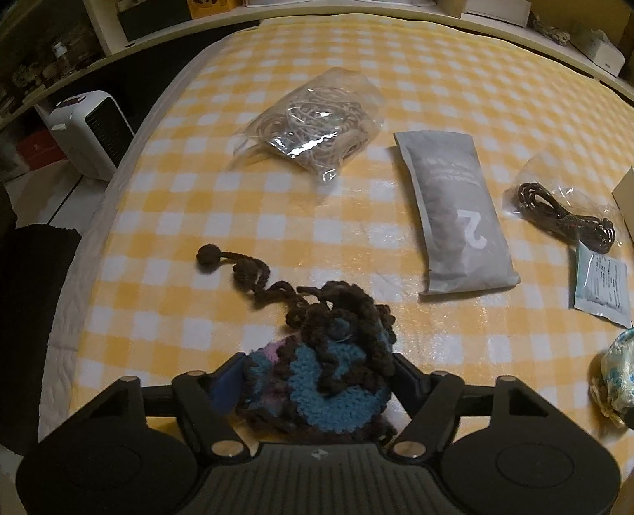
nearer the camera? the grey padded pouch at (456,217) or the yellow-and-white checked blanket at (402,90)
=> The grey padded pouch, by the look of it.
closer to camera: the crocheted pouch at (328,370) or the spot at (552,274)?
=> It looks like the crocheted pouch at (328,370) is nearer.
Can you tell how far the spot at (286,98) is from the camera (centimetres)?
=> The camera is 22.0 cm from the spot at (286,98).
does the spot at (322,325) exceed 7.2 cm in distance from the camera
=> Yep.
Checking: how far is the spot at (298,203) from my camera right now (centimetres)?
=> The camera is 22.5 cm from the spot at (298,203).
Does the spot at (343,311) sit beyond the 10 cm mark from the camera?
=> Yep.
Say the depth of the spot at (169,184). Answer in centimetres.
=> Estimated at 23.1 cm.
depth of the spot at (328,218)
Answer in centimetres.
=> Estimated at 22.0 cm.
